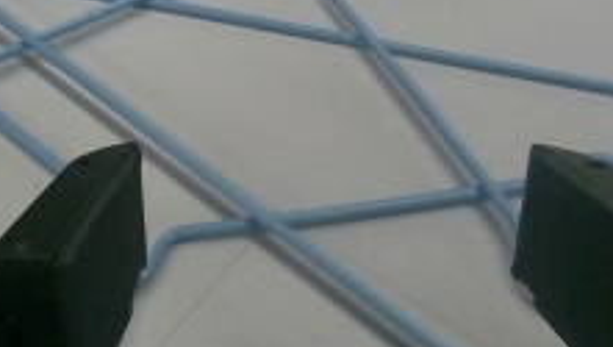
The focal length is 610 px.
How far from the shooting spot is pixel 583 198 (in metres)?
0.085

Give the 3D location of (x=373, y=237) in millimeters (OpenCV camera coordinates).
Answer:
(21, 20, 196)

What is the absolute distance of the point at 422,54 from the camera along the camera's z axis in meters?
0.238

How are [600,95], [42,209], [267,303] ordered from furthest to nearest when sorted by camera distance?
[600,95] → [267,303] → [42,209]

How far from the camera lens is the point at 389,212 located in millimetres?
200

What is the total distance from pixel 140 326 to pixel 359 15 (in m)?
0.151

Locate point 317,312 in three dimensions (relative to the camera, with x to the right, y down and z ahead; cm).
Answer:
(0.3, 4.1, 18.2)

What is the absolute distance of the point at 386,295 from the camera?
186 millimetres

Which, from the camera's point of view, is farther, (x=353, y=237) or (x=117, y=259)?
(x=353, y=237)

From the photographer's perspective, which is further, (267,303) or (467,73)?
(467,73)

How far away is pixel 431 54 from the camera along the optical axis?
23.7 cm

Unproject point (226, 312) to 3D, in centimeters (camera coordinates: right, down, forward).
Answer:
(-2.4, 4.1, 18.1)

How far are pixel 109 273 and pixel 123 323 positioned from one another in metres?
0.010

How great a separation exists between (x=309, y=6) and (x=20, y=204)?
137 millimetres

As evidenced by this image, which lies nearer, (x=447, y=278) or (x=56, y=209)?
(x=56, y=209)

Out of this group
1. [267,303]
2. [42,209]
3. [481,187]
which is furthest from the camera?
[481,187]

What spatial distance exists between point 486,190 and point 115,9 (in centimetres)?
16.2

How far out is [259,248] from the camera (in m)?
0.192

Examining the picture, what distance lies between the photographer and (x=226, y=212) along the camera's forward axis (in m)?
0.199

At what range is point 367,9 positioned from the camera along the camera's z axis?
253 mm

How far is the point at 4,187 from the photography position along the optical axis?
201 mm

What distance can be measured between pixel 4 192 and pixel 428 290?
0.143 metres

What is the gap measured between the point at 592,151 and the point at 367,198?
83 mm
